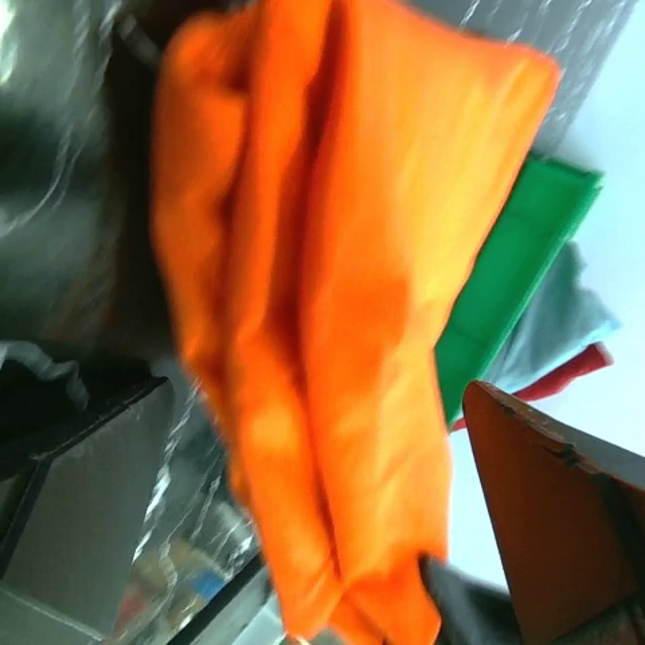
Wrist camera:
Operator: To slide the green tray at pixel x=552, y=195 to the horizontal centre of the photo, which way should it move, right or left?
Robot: Left.
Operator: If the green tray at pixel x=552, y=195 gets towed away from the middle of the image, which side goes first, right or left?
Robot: Right.
